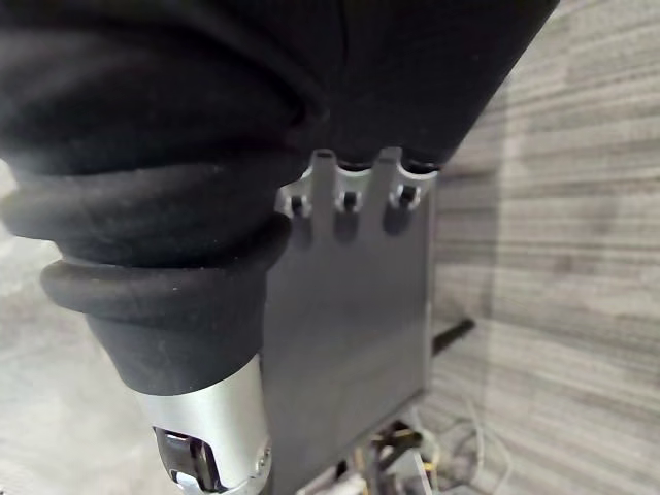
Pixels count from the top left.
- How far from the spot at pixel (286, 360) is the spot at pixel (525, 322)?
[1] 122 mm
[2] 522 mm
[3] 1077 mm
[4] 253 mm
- [2] 522 mm
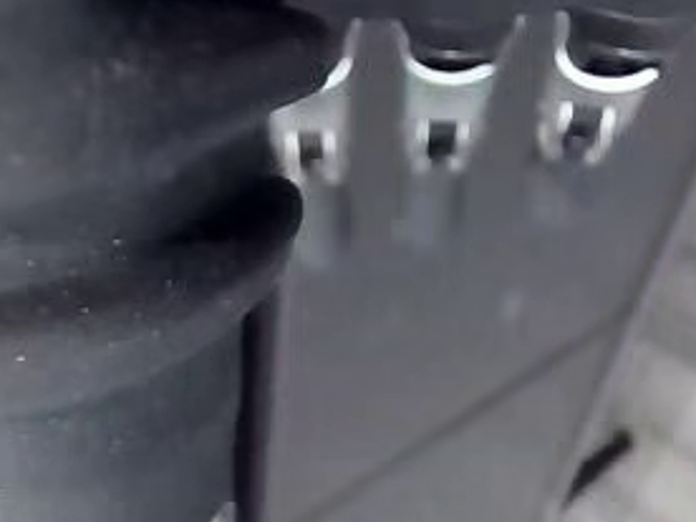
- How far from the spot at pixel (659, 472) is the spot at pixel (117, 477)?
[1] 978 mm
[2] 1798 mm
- [1] 978 mm
